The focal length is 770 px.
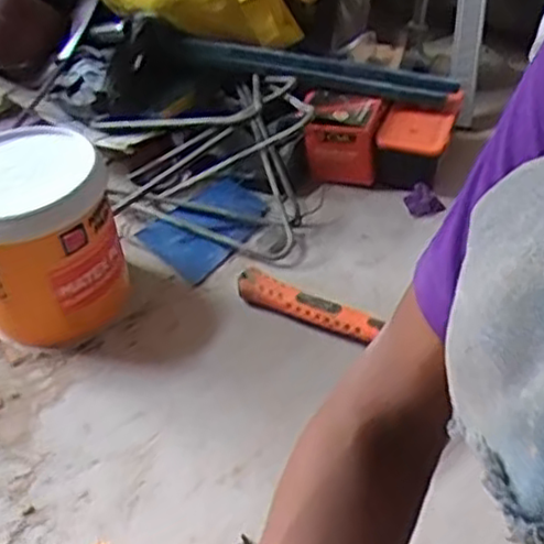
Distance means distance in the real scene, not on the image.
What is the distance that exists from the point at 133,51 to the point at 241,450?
0.470 metres

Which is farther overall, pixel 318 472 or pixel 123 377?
pixel 123 377

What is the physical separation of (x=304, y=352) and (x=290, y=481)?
1.070ft

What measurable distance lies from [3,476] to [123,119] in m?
0.450

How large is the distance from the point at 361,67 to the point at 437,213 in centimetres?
21.3

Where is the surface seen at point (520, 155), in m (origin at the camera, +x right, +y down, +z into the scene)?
(0.105, -0.049, 0.324)

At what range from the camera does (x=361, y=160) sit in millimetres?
907

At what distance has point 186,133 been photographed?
919 millimetres

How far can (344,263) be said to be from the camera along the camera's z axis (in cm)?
83.7

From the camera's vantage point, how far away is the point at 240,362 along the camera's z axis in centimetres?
74.5

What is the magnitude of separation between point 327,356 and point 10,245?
30.6 cm

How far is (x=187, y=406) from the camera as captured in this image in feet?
2.342

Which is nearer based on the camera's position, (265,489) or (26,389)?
(265,489)

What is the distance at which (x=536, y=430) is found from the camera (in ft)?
0.662

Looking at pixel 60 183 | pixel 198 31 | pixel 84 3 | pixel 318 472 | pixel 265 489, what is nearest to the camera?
pixel 318 472

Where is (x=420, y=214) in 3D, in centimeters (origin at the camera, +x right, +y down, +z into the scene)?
(17.1, -6.7, 88.4)

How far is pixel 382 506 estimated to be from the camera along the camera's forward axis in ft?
1.328

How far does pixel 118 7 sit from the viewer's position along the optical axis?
3.299 ft

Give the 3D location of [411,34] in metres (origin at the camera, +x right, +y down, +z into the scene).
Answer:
(0.197, -0.335, 1.083)

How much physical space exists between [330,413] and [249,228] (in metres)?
0.474

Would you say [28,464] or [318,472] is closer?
[318,472]

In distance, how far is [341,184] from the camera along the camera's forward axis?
91.9 cm

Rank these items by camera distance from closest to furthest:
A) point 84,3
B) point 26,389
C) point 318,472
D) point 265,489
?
point 318,472
point 265,489
point 26,389
point 84,3
